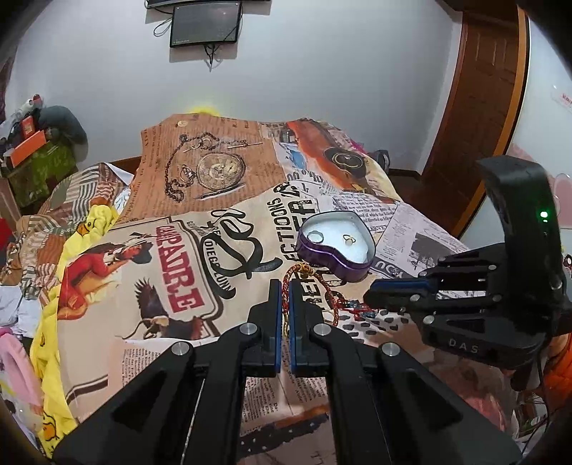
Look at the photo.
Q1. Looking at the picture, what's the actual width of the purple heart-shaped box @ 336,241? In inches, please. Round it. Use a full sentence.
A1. The physical width of the purple heart-shaped box @ 336,241 comes out to 4 in.

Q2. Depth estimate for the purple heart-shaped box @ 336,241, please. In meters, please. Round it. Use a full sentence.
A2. In this image, the depth of the purple heart-shaped box @ 336,241 is roughly 0.28 m.

